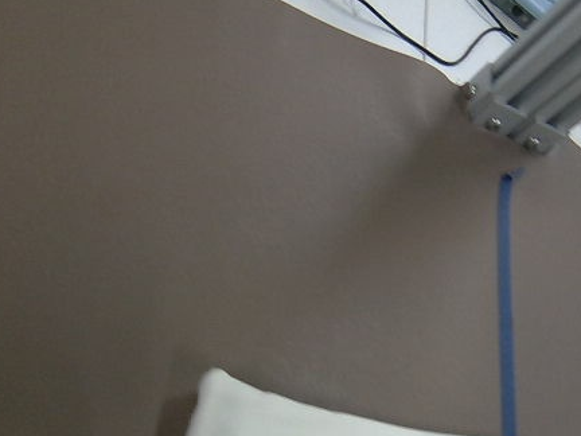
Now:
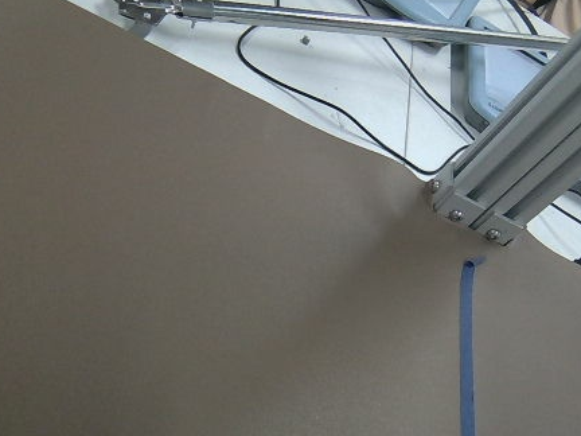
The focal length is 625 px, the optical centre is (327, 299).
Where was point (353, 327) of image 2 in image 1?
[390, 258]
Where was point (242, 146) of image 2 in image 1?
[260, 56]
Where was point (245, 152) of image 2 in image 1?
[264, 64]
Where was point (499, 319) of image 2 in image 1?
[537, 236]
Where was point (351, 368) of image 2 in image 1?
[390, 302]
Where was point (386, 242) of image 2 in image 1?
[419, 159]
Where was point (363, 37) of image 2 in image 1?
out of view
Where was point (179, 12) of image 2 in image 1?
out of view
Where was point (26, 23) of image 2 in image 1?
out of view
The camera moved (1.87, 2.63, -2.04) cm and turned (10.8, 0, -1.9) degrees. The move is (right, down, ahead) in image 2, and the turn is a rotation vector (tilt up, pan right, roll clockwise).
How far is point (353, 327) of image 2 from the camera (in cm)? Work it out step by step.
In image 1: (390, 258)
Lens distortion: small
Without the rotation = (390, 258) rotated by (-10.8, 0, 1.9) degrees = (390, 378)
Disparity in y = 378 − 327 = 51 px
Pixels from centre = 378 − 299 = 79 px
Depth = (focal length × move down − pixels from centre × move ahead) ÷ disparity = (625 × 2.63 − 79 × (-2.04)) ÷ 51 = (1643.75 − (-161.16)) ÷ 51 = 1804.91 ÷ 51 = 35.4 cm
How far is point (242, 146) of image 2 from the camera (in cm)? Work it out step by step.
In image 1: (260, 56)
Lens distortion: small
Without the rotation = (260, 56) rotated by (-10.8, 0, 1.9) degrees = (269, 182)
Disparity in y = 182 − 146 = 36 px
Pixels from centre = 182 − 299 = -117 px
Depth = (focal length × move down − pixels from centre × move ahead) ÷ disparity = (625 × 2.63 − (-117) × (-2.04)) ÷ 36 = (1643.75 − 238.68) ÷ 36 = 1405.07 ÷ 36 = 39.0 cm
